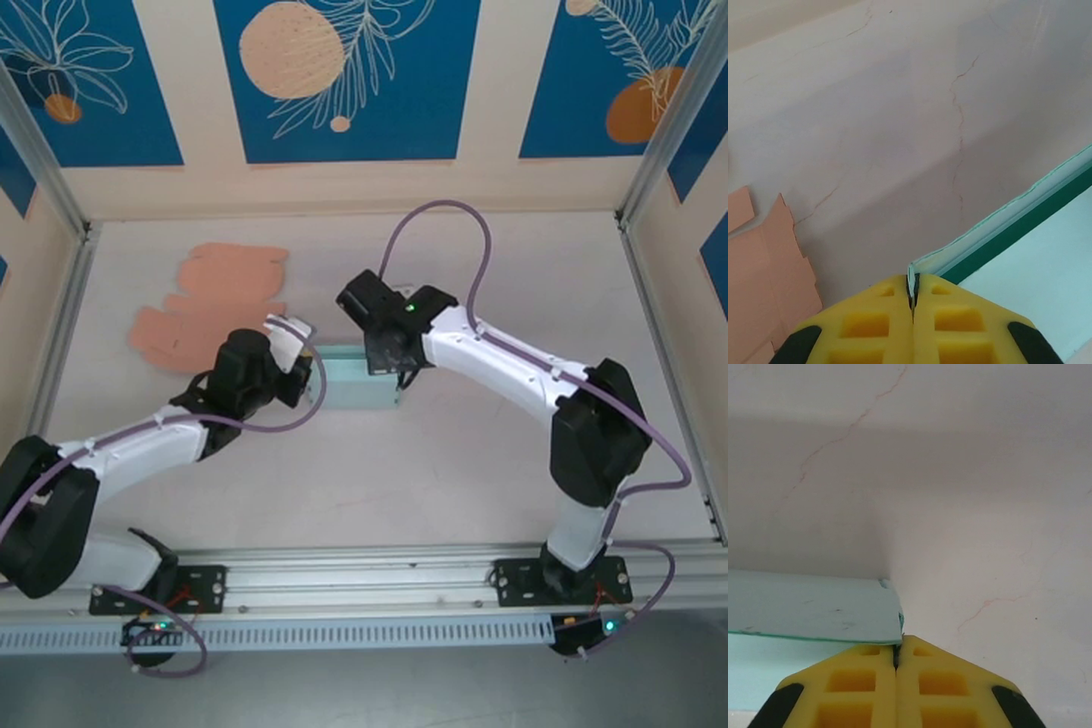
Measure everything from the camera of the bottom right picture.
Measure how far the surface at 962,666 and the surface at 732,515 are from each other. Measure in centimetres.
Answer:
19.7 cm
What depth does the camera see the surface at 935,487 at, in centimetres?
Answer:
22.1 cm
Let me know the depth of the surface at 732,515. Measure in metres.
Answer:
0.204 m
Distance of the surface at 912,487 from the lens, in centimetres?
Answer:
21.9 cm
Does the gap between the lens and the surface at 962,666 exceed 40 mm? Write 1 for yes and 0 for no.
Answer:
1
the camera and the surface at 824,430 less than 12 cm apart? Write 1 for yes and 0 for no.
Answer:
0
